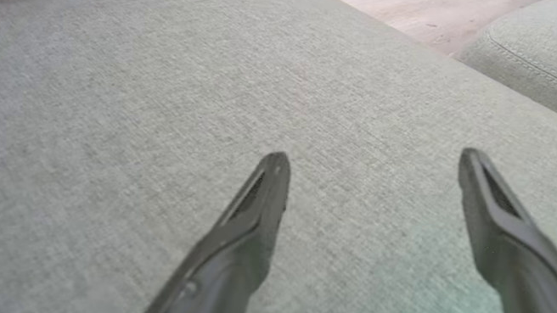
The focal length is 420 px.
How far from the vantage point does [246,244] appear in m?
0.09

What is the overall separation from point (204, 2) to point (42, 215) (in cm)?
16.6

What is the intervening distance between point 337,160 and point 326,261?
0.04 meters

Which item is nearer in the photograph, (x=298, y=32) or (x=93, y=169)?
(x=93, y=169)

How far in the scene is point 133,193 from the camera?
13.3 centimetres

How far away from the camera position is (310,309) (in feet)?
0.35

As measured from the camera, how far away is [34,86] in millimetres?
172

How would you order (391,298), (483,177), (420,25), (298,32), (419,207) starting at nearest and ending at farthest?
1. (483,177)
2. (391,298)
3. (419,207)
4. (298,32)
5. (420,25)

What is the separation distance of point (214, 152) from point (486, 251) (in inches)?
3.78

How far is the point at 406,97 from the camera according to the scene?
0.635ft

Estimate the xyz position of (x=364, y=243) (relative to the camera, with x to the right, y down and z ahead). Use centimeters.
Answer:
(2.5, 2.6, 12.2)

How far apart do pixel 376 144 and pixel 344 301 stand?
69 millimetres

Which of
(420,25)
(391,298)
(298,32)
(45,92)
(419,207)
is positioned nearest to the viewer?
(391,298)

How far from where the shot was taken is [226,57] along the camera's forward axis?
0.20 m

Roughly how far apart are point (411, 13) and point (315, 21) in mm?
1186

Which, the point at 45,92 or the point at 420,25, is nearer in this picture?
the point at 45,92

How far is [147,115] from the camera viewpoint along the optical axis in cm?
16.2

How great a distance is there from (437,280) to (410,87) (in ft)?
0.38

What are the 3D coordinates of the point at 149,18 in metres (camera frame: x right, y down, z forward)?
(-0.064, -0.070, 0.225)

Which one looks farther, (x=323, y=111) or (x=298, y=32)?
(x=298, y=32)

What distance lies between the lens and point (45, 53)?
18.9 cm

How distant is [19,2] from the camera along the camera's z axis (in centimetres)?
22.6

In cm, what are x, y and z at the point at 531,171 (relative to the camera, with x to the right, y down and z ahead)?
(10.4, 0.7, 15.8)
